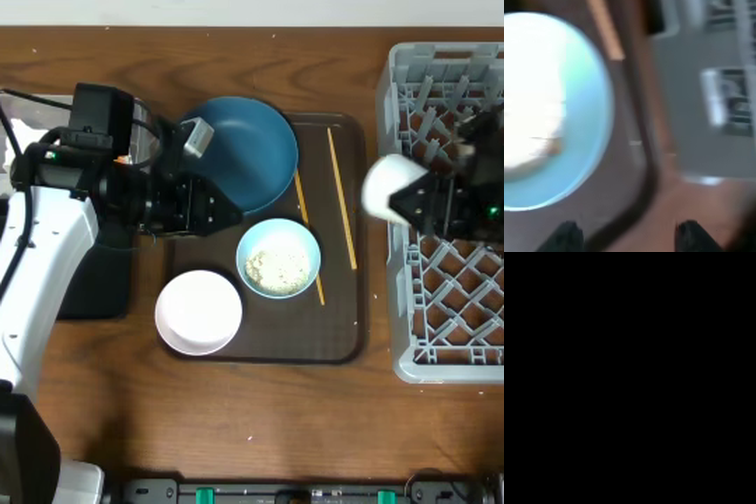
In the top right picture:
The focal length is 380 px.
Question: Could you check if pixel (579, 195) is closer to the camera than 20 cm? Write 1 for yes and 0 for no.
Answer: 0

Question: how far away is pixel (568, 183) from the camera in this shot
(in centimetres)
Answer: 25.7 cm

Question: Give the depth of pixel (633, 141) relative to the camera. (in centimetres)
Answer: 35.7 cm

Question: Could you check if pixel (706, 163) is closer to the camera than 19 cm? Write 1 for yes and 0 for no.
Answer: 0

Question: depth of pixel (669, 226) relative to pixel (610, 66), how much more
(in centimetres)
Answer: 8.0 cm

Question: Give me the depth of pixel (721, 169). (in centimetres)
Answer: 37.0 cm

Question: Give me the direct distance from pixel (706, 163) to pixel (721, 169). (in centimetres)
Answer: 1.6 cm

